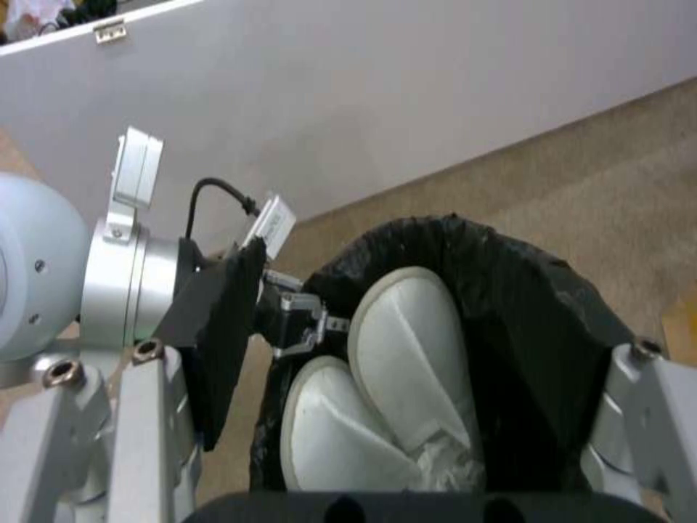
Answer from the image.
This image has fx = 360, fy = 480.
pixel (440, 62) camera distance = 73 cm
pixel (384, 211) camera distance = 85 cm
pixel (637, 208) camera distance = 79 cm
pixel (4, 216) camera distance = 18 cm
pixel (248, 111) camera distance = 67 cm
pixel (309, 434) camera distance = 30 cm
